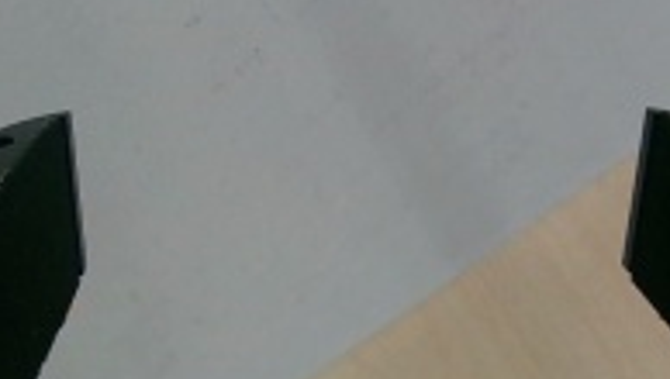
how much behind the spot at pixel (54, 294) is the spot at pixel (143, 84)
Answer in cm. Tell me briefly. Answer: 20.2 cm more distance.
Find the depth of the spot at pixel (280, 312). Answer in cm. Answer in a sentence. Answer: It's 31.3 cm away.
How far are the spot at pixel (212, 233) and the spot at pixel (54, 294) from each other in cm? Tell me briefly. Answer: Somewhere around 21.3 cm.
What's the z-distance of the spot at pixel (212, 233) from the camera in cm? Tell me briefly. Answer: 30.6 cm, roughly.
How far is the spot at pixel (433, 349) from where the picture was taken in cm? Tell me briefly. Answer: Maybe 33.2 cm.
